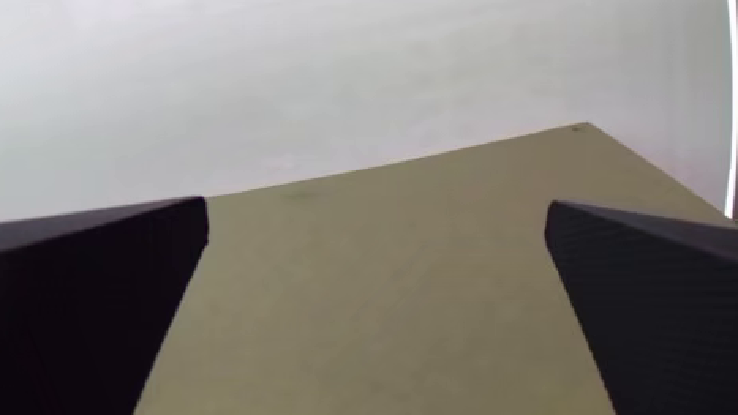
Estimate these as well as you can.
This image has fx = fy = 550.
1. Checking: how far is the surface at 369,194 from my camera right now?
roughly 51.3 cm
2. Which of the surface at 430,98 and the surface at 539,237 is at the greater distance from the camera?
the surface at 430,98
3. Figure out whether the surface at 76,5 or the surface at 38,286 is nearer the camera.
the surface at 38,286
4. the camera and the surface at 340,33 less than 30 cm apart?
no
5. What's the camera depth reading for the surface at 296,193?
roughly 54.8 cm
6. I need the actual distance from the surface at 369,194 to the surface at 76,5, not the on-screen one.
roughly 38.7 cm
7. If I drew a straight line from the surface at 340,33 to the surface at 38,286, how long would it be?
roughly 52.6 cm
